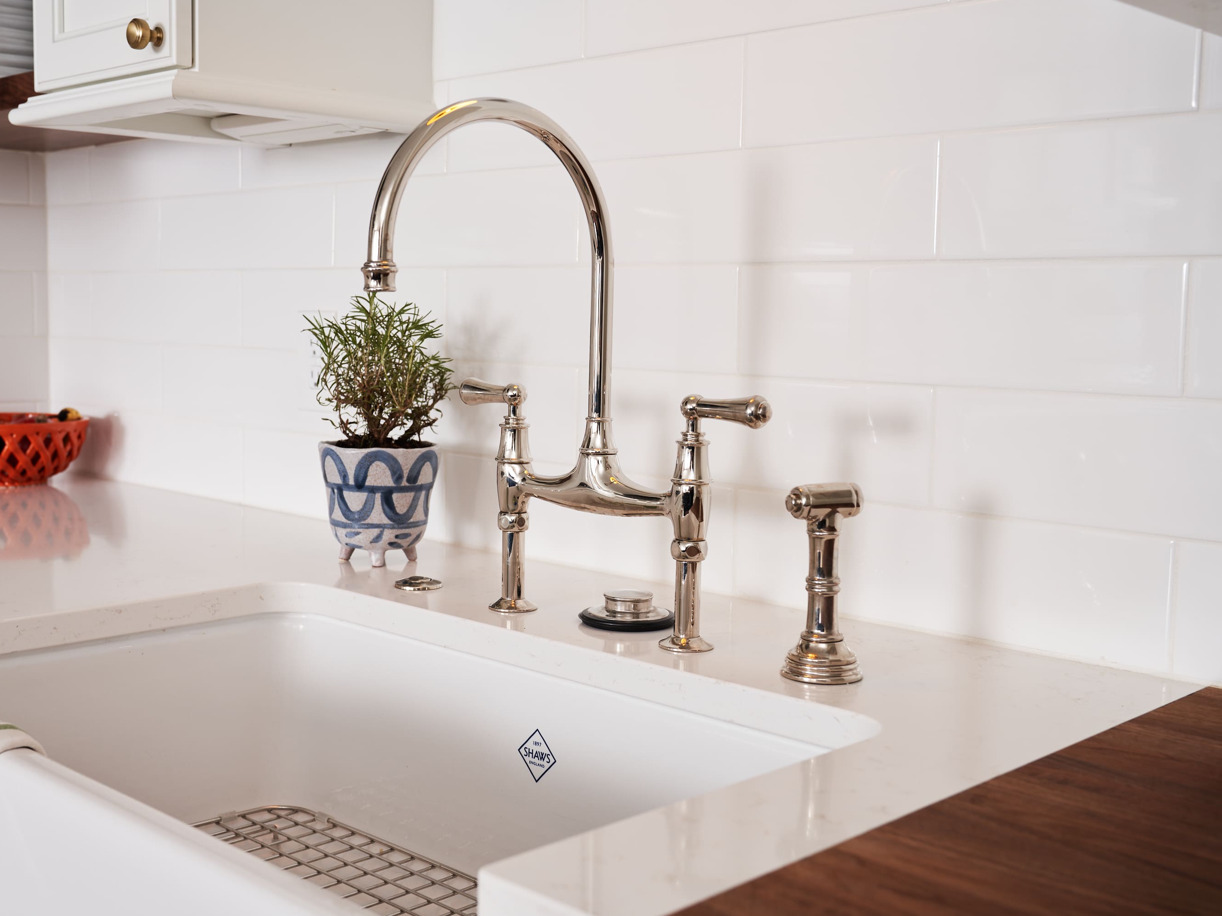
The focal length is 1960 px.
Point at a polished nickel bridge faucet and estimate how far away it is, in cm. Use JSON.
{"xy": [597, 441], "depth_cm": 156.9}
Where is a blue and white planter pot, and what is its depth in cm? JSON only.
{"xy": [377, 497], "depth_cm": 174.5}
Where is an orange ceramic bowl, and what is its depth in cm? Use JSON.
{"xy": [1, 448], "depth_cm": 230.1}
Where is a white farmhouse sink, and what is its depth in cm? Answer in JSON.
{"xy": [329, 747], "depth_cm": 169.0}
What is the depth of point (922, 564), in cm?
154.3
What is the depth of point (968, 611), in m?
1.522
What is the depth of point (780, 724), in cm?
138.2
